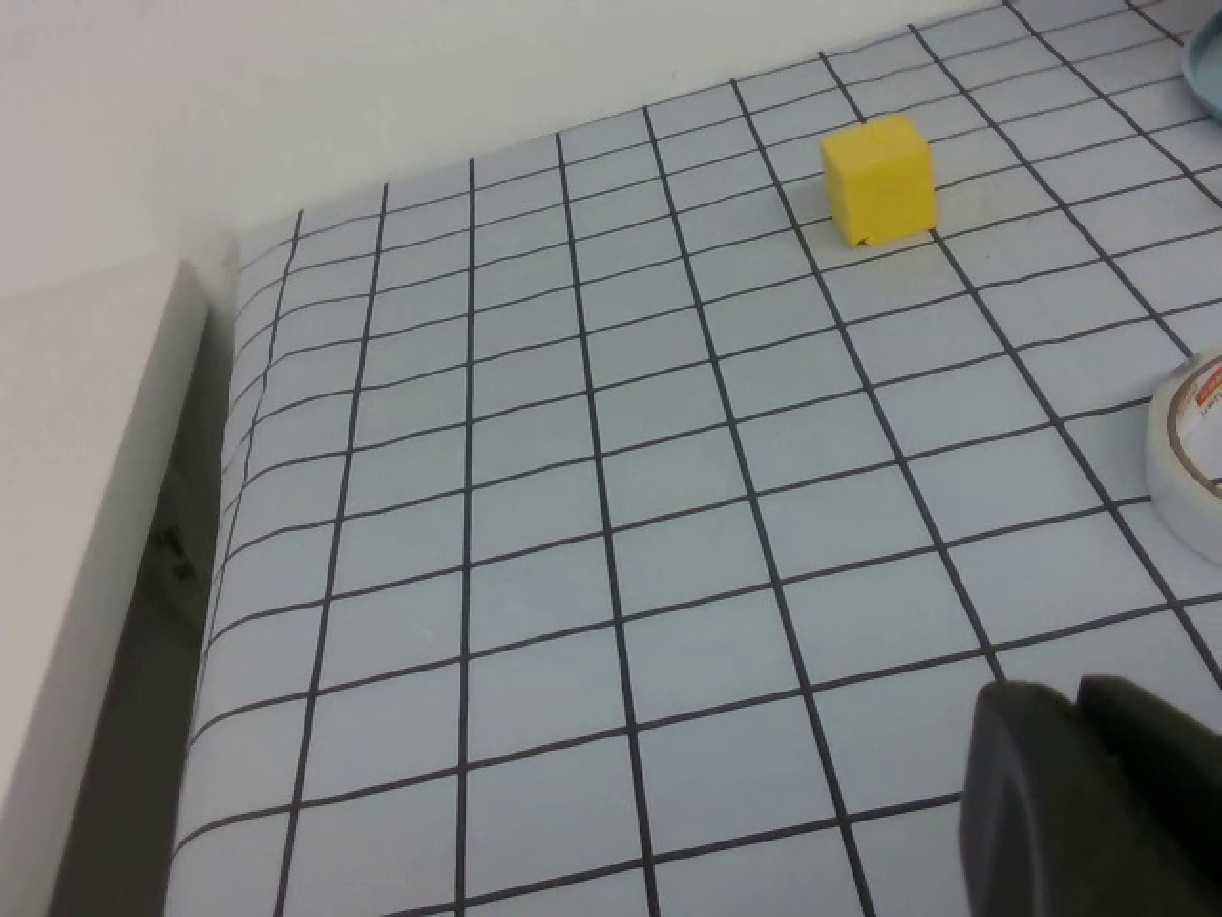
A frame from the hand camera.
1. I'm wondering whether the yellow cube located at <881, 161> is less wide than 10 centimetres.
Yes
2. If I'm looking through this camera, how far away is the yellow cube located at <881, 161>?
Its depth is about 44 centimetres.
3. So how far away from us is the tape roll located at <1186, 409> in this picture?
34 centimetres from the camera.
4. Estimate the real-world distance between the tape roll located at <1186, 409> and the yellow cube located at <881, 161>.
About 16 centimetres apart.
